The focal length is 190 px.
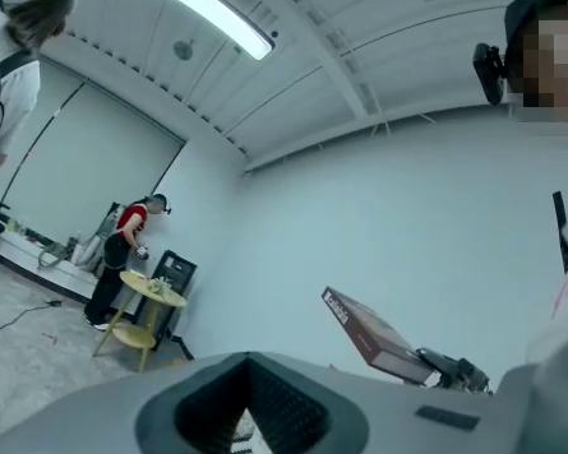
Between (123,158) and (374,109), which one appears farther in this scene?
(123,158)

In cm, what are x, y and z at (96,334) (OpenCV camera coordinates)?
(-163.7, 91.8, 102.1)

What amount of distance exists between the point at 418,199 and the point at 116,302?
2.864 m

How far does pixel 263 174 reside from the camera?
2.647 meters

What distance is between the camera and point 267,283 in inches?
60.08

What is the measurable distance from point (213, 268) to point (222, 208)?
0.889 meters

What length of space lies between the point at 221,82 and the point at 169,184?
4.386 ft

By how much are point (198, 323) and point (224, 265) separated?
2.396ft

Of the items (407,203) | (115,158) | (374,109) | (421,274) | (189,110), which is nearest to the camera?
(421,274)

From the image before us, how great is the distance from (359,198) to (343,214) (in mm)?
165

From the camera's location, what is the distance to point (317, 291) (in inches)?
47.79

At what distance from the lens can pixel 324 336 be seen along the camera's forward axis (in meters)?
1.006

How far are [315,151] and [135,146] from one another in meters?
2.196

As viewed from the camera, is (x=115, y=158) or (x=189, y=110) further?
(x=189, y=110)

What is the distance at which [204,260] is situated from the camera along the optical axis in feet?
7.821

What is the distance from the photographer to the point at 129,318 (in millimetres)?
1529

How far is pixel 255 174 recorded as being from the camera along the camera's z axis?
2.822 meters

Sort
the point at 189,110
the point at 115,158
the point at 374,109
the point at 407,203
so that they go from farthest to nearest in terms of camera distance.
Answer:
the point at 189,110
the point at 115,158
the point at 374,109
the point at 407,203

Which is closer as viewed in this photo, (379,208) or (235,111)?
(379,208)

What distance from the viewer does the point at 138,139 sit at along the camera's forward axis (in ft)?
6.522

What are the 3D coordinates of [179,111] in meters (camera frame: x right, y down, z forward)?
(-1.320, -1.627, 2.221)

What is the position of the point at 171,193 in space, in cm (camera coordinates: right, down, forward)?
(-136.7, -46.4, 214.1)

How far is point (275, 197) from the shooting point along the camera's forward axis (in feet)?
7.034
